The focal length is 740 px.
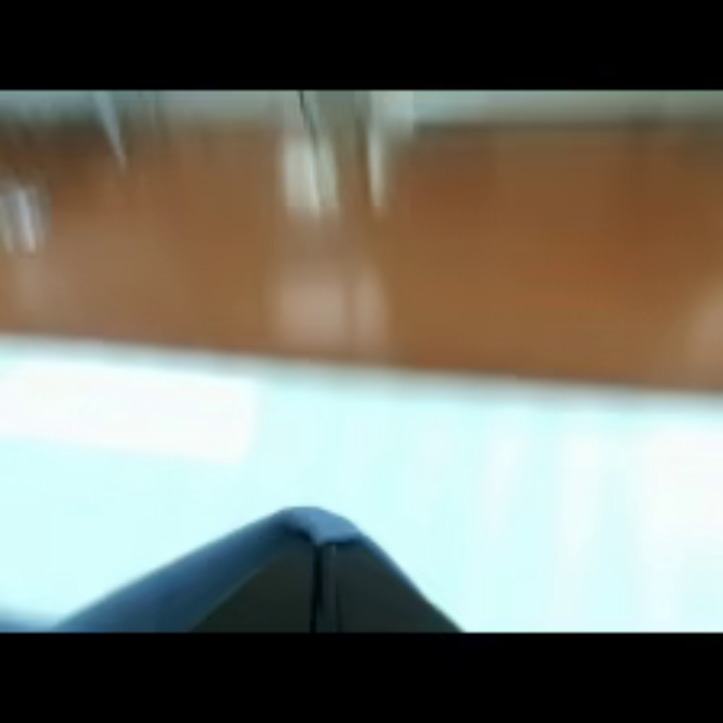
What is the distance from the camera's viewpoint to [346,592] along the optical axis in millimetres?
158
